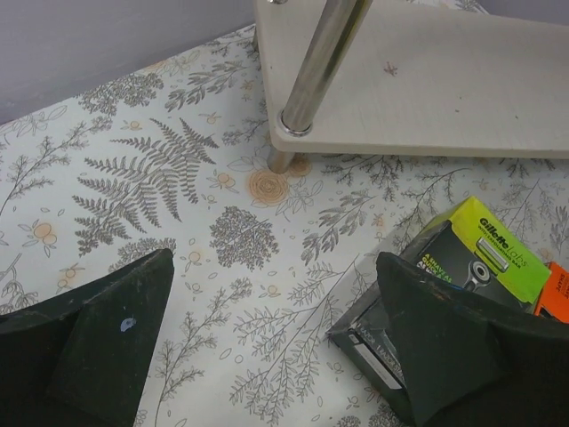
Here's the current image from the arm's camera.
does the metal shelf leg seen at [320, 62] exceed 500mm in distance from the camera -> no
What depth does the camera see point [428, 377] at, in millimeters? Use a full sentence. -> The range from the camera to point [428, 377] is 99mm.
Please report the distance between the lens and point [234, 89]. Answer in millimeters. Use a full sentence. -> Relative to the camera, point [234, 89] sits at a depth of 375mm.
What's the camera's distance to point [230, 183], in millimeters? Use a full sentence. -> From the lens, point [230, 183] is about 331mm away.
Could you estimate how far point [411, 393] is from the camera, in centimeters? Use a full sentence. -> Point [411, 393] lies at roughly 11.2cm from the camera.
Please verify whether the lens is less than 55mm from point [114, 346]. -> no
